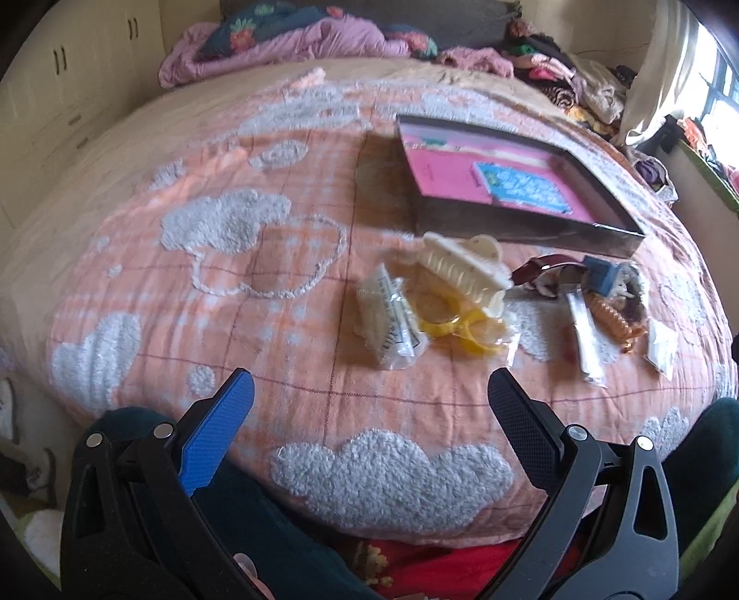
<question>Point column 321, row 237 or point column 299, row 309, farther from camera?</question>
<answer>point column 321, row 237</answer>
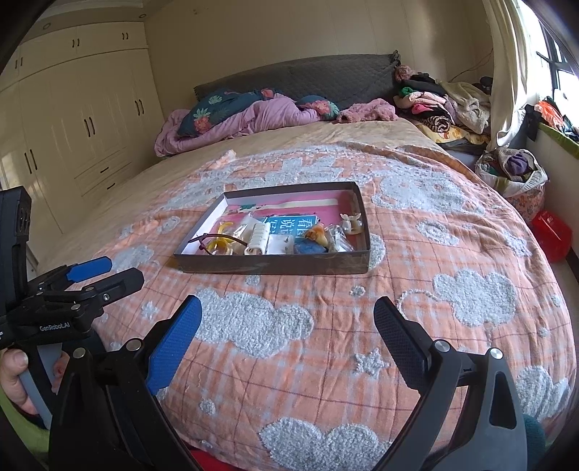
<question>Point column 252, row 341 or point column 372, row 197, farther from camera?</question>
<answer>point column 372, row 197</answer>
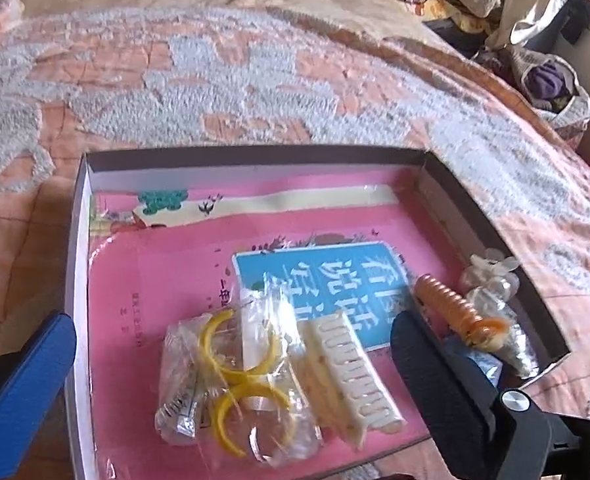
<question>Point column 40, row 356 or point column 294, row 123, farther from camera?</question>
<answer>point column 294, row 123</answer>
